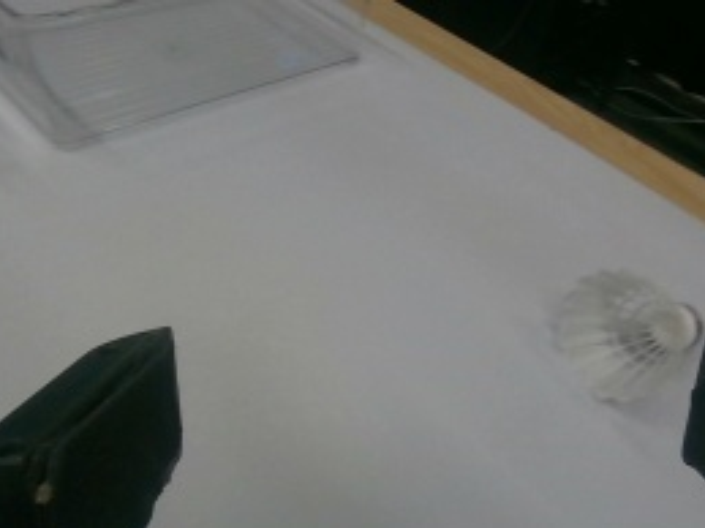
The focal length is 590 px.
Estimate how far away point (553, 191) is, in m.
0.40
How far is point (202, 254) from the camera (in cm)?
31.2
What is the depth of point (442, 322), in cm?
30.7
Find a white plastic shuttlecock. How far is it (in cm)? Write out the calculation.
Location: (627, 330)
Endpoints: (577, 285), (665, 374)
Apparent size = sqrt((665 - 577)**2 + (374 - 285)**2) = 125 px
Actual size ~ 6.6 cm
Distance = focal length * actual size / apparent size = 590 * 6.6 / 125 = 31.2 cm
